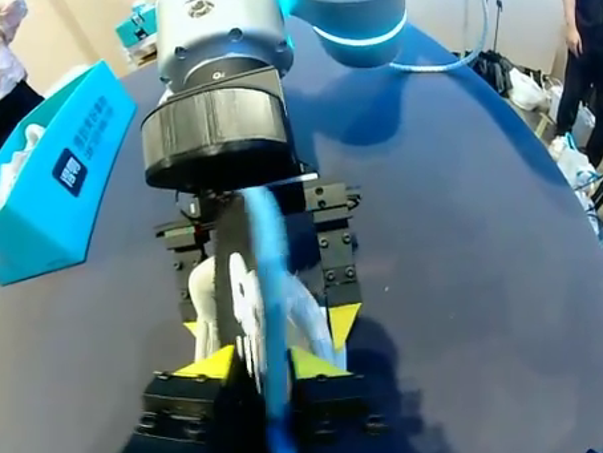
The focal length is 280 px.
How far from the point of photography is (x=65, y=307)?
0.25 meters

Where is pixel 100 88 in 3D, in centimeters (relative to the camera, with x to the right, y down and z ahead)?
(-34.0, -25.2, 35.5)

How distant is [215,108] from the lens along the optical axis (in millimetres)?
95

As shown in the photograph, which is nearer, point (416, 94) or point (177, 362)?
point (177, 362)

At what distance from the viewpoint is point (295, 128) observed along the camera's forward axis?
33.9cm

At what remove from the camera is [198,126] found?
0.306 feet

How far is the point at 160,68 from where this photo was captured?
0.15 metres

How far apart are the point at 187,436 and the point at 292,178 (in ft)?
0.44

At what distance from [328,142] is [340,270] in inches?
7.66

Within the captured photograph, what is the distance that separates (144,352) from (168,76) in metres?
0.24

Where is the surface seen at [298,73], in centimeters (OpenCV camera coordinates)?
(0.2, -25.3, 41.8)

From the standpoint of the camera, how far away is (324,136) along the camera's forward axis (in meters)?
0.32

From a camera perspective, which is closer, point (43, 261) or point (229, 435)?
point (229, 435)

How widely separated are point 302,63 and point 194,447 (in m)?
0.52

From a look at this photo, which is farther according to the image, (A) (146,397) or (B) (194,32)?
(B) (194,32)

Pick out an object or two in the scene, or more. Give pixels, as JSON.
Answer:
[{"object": "blue insole", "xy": [266, 227]}]

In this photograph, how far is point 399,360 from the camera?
0.19m

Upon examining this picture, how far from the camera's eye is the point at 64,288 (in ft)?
0.87
